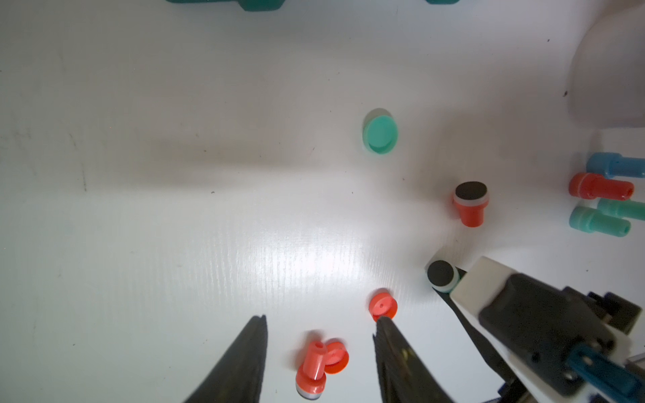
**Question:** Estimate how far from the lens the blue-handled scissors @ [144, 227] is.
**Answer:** I can't find the blue-handled scissors in this picture.

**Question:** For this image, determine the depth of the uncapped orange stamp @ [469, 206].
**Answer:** The camera is 7.5 inches from the uncapped orange stamp @ [469, 206].

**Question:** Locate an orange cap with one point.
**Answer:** [338, 356]

